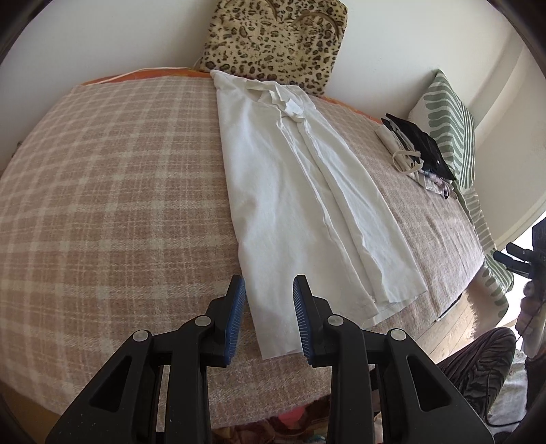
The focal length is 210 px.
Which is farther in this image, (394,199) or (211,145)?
(394,199)

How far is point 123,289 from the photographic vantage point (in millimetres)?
121

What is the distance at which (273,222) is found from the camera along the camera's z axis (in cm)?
19.3

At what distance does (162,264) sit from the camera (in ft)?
0.470

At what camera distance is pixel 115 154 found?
0.611 feet

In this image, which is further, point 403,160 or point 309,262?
point 403,160

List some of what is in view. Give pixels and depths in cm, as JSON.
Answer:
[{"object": "plaid blanket", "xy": [102, 191], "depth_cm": 15.7}]

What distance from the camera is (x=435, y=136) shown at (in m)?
0.631

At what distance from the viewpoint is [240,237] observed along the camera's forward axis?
17.1cm

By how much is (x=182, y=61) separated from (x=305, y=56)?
0.340 m

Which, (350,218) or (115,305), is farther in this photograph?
(350,218)

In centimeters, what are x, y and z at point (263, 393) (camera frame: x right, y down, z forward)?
(-0.4, 11.8, 11.3)

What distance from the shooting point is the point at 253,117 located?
0.289 meters

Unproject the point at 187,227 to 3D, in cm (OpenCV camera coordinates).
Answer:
(-6.9, 0.1, 16.8)

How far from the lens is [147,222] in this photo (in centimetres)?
15.8

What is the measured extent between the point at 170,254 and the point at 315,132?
0.302 m

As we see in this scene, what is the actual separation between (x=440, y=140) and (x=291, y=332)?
3.177 ft
